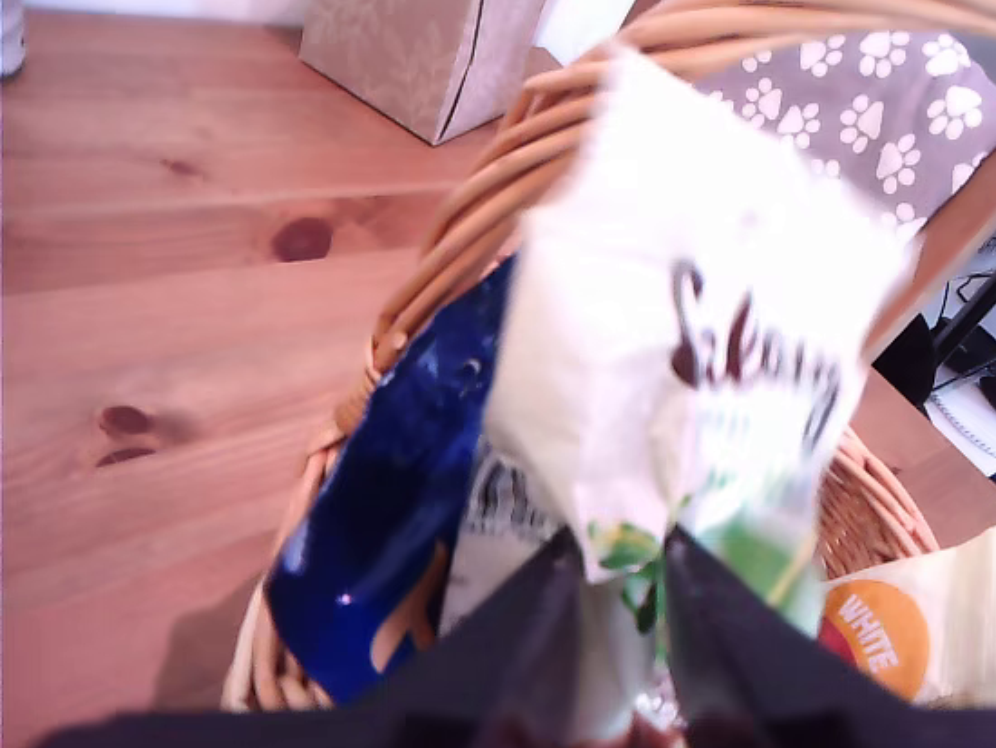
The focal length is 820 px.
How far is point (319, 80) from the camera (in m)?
0.532
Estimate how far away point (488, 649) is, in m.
0.091
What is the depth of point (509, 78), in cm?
55.8
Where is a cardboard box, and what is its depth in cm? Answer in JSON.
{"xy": [424, 13], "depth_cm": 48.0}
